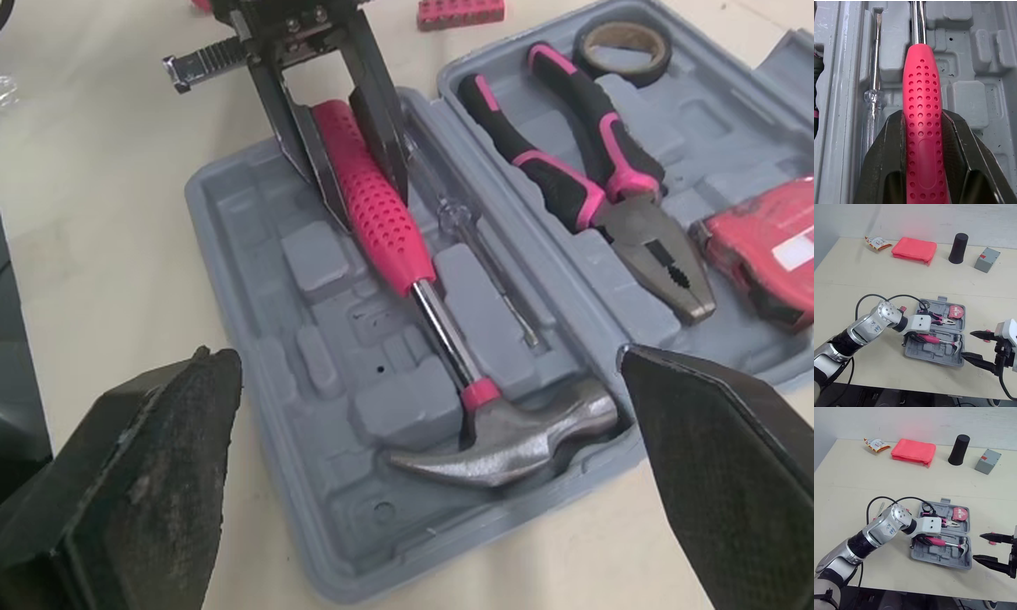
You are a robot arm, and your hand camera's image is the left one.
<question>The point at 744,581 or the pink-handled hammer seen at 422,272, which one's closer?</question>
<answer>the point at 744,581</answer>
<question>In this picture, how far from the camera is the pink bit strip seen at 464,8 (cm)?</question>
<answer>about 30.4 cm</answer>
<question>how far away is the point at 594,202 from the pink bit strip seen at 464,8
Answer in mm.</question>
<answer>about 163 mm</answer>
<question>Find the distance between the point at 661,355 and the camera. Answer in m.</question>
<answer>about 0.092 m</answer>
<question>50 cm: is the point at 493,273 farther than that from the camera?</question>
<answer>no</answer>
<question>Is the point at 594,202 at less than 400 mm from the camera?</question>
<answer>yes</answer>
